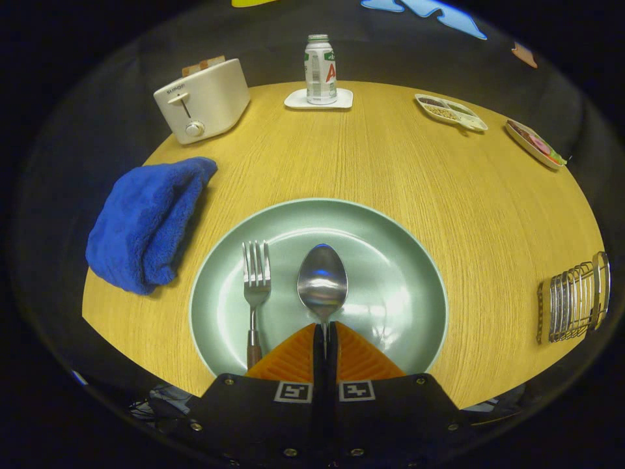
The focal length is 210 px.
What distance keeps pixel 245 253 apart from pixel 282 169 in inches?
5.27

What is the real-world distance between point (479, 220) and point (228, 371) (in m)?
0.31

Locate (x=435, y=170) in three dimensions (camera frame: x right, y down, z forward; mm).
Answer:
(165, -102, 238)

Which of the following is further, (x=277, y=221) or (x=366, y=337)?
(x=277, y=221)

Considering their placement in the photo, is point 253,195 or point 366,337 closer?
point 366,337

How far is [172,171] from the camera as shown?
17.4 cm

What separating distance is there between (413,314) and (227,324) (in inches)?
6.17

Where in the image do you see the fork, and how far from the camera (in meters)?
[256, 286], 0.169 meters

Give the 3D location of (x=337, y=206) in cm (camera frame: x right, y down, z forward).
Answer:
(2.2, -2.8, 18.1)

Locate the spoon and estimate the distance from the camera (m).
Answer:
(322, 280), 0.153 m

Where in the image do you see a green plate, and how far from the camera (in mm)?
(401, 260), 168 mm

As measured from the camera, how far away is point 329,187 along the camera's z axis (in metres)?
0.23

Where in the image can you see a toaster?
(202, 99)

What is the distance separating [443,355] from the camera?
0.420 ft

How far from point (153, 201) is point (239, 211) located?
0.10 meters

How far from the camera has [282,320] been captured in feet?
0.52

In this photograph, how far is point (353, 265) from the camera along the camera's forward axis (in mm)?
175

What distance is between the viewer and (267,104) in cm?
37.4

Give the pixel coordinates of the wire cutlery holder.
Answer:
[573,298]

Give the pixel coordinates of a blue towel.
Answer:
[144,221]

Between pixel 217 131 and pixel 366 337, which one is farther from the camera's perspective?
pixel 217 131

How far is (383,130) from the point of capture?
29.0 cm

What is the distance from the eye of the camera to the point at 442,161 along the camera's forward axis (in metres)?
0.25
